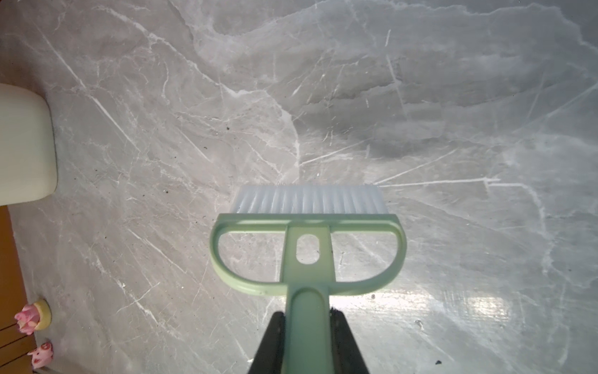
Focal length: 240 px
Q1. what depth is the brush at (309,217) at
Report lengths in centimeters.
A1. 12.9 centimeters

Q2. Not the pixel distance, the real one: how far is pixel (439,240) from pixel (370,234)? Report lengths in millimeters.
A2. 53 millimeters

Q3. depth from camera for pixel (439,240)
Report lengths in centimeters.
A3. 18.4 centimeters

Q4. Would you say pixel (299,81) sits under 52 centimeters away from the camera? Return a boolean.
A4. true

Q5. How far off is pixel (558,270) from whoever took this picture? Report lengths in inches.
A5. 6.1 inches

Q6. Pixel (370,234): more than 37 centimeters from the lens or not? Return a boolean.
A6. false

